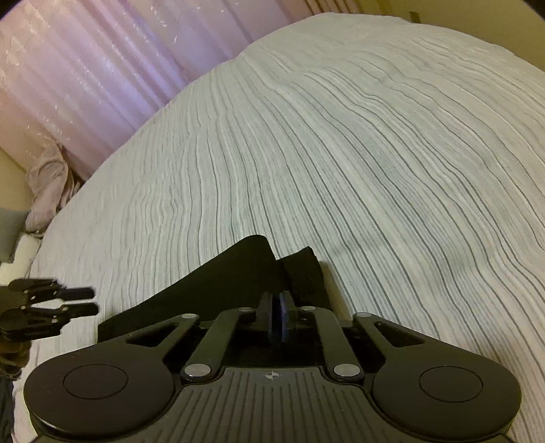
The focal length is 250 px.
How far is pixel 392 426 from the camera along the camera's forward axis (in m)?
0.036

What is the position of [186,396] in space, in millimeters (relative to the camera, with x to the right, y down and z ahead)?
(-18, 36, 46)

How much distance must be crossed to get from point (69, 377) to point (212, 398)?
3.8 centimetres

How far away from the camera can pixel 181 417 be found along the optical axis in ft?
0.131

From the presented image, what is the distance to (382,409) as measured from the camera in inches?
1.63

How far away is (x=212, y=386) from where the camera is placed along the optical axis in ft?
0.167

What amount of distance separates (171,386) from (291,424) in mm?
29

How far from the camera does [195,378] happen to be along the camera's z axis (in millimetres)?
54

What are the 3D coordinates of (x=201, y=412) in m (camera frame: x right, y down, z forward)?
(-0.014, 0.036, 0.042)

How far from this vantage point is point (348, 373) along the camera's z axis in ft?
0.180

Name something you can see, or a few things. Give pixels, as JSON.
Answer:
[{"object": "garment", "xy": [221, 279]}, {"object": "bunched pink cloth", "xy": [48, 191]}]

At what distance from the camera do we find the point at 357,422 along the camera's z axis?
0.039 meters

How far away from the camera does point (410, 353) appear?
0.059m

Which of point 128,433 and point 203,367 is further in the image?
point 203,367

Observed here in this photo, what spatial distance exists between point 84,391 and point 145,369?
0.060 ft

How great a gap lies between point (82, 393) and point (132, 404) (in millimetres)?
14
